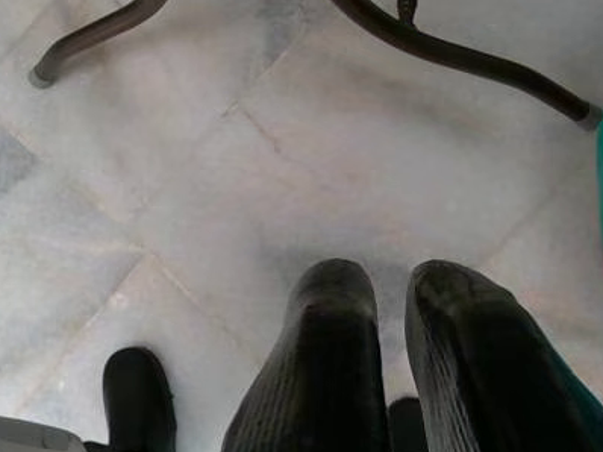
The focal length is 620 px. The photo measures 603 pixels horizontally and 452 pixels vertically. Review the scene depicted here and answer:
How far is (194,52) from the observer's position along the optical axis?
0.72 meters

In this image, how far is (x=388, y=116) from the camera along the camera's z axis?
67.3cm

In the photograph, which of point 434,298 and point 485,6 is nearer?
point 434,298

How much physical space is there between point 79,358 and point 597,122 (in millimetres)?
616

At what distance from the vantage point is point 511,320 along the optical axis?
75mm

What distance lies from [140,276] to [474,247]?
0.37m

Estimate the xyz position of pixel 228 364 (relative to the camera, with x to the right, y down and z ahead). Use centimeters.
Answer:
(-7.9, 14.9, 64.6)

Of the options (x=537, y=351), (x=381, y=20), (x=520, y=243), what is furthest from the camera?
(x=520, y=243)

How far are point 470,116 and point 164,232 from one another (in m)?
0.36

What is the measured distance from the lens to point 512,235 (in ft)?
2.09

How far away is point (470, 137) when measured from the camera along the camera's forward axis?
658mm

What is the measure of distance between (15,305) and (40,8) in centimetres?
37.2

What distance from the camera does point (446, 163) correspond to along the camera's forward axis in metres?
0.66

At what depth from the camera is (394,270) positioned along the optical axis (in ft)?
2.11

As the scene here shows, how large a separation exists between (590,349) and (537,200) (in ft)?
0.53

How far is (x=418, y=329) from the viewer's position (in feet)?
0.28

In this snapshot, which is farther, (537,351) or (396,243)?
(396,243)

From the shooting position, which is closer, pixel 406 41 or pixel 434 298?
pixel 434 298

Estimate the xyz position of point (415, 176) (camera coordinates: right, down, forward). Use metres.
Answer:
(0.123, -0.053, 0.658)

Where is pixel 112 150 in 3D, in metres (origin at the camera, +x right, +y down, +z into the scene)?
(-0.221, -0.087, 0.708)

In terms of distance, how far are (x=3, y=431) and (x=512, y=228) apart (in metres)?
0.50

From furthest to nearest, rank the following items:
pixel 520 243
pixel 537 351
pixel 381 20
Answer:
1. pixel 520 243
2. pixel 381 20
3. pixel 537 351

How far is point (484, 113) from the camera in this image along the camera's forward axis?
0.66 metres
